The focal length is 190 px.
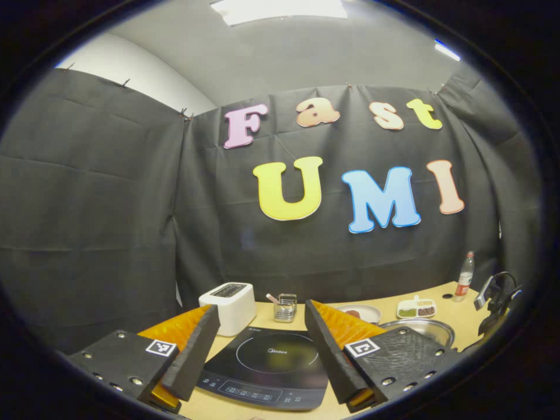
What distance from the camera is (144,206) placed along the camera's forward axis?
0.813m

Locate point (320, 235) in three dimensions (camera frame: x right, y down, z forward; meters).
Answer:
(0.190, 0.132, 0.845)

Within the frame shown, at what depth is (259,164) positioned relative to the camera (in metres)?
0.972

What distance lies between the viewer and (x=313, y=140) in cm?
93.7

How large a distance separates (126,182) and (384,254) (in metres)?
1.362

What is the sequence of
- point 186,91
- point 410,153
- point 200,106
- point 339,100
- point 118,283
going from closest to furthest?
point 118,283, point 410,153, point 339,100, point 186,91, point 200,106

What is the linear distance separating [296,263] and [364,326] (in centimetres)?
78.2

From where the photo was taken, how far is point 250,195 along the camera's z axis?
0.945m

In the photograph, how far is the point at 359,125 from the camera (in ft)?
2.931

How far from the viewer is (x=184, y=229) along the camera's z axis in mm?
970

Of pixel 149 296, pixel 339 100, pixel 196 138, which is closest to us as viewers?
pixel 149 296

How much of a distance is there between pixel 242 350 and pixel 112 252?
74.8 cm

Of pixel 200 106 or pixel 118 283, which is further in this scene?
pixel 200 106

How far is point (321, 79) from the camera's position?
1949 mm

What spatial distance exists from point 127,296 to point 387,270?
4.175 ft

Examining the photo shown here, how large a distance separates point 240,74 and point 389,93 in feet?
6.612

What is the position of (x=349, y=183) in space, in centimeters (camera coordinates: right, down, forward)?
(33.4, -14.4, 84.1)

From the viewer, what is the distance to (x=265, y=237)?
89.3cm

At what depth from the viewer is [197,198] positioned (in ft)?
3.259

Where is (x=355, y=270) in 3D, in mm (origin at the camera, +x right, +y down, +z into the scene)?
(363, 319, 791)

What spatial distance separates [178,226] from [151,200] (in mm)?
243

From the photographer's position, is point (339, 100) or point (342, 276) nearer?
point (342, 276)

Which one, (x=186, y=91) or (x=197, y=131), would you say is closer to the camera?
(x=197, y=131)
